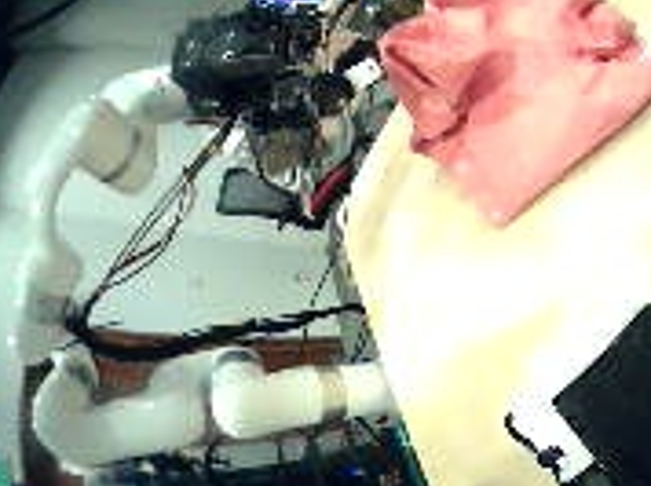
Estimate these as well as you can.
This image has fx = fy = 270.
1. Which has more distance from the camera: the spot at <480, 34> or the spot at <451, 155>?
(A) the spot at <451, 155>
(B) the spot at <480, 34>
(A) the spot at <451, 155>
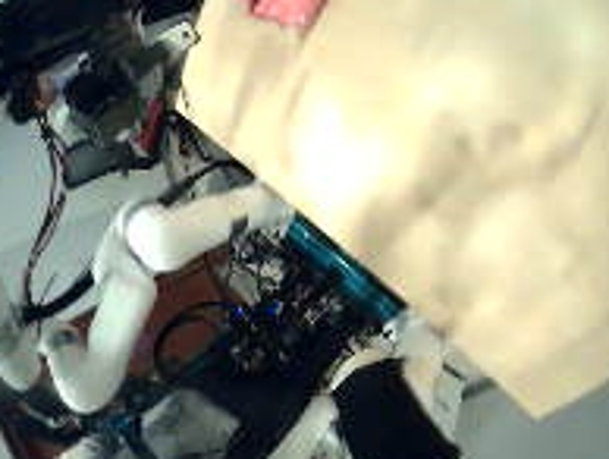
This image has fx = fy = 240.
2. Which has more distance from the camera: the spot at <293, 58> or the spot at <375, 45>?
(A) the spot at <293, 58>
(B) the spot at <375, 45>
(A) the spot at <293, 58>
